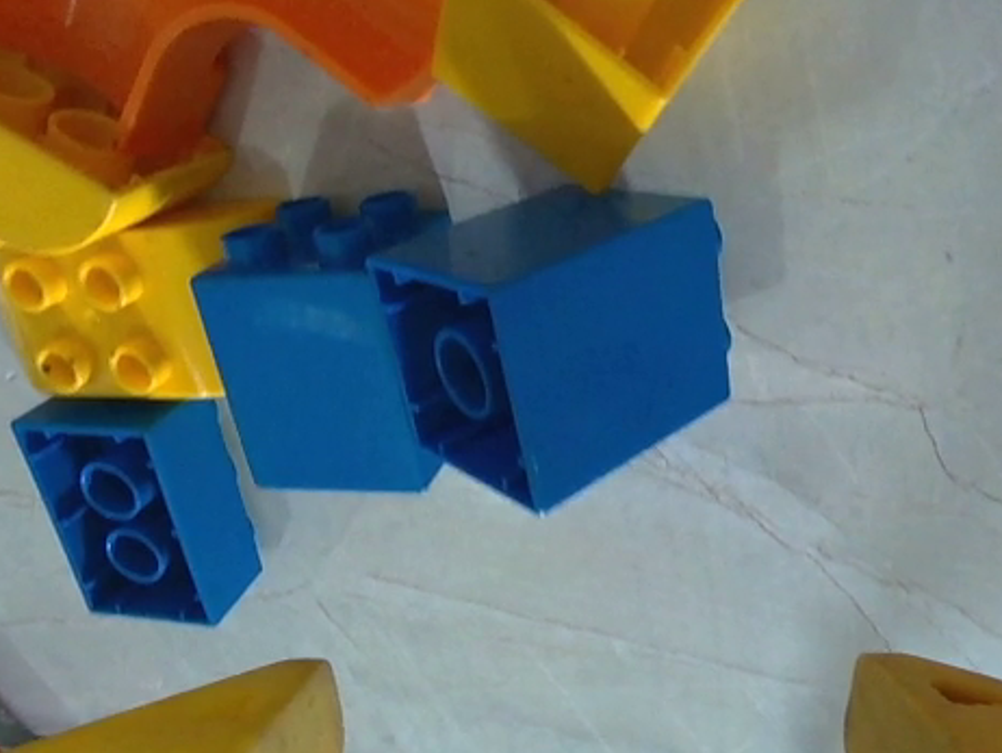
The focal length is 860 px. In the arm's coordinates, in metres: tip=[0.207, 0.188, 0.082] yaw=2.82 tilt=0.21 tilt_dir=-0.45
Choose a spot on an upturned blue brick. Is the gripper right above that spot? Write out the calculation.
Upturned blue brick: pixel (567, 346)
Where the gripper would land: (667, 410)
Offset right in the picture: about -0.010 m
Offset up in the picture: about 0.027 m
Picture right, in the arm's axes = (cos(yaw), sin(yaw)) = (cos(2.82), sin(2.82)) = (-0.949, 0.316)
Picture up, in the arm's axes = (-sin(yaw), cos(yaw)) = (-0.316, -0.949)
Move = offset right * picture right + offset up * picture up = -0.010 * (-0.949, 0.316) + 0.027 * (-0.316, -0.949) = (0.001, -0.029) m
Target = tip + move = (0.207, 0.188) + (0.001, -0.029) = (0.208, 0.159) m
Distance to move = sqrt(0.001^2 + (-0.029)^2) = 0.029 m
Lined up (within 0.02 m)? 0.029 >= 0.02, so no
